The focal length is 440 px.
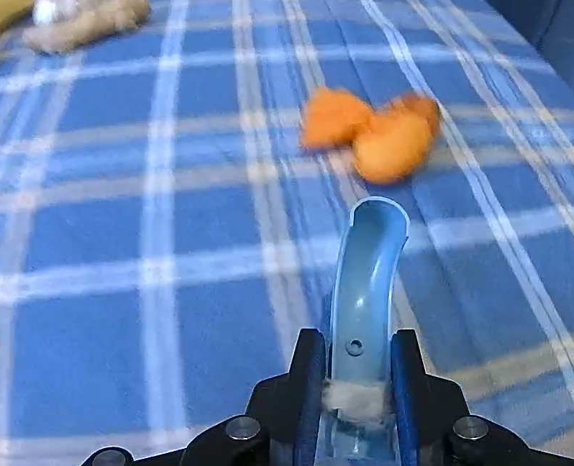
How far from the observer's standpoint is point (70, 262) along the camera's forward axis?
6.50 inches

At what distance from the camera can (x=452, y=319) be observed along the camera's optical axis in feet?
0.53

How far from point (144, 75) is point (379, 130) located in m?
0.14

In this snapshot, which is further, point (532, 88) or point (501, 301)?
point (532, 88)

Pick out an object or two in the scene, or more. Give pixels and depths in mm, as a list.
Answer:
- worktop (97, 252): 169 mm

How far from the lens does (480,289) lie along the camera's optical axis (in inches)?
6.69

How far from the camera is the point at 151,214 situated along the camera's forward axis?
0.599 feet

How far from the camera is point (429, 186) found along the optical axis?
203 mm

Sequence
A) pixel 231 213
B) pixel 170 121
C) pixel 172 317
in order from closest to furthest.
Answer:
1. pixel 172 317
2. pixel 231 213
3. pixel 170 121

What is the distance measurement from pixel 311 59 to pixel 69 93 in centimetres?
15.2

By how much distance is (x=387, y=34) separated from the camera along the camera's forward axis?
29.5cm

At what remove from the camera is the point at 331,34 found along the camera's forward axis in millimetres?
287

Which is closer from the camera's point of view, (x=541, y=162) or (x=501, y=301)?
(x=501, y=301)

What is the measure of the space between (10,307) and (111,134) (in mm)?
102

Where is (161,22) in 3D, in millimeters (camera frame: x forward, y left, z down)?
(286, 95, -149)

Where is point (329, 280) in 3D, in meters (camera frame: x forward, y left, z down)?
(0.169, -0.016, 0.018)

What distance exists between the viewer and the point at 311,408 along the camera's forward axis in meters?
0.10

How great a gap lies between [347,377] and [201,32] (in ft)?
0.82
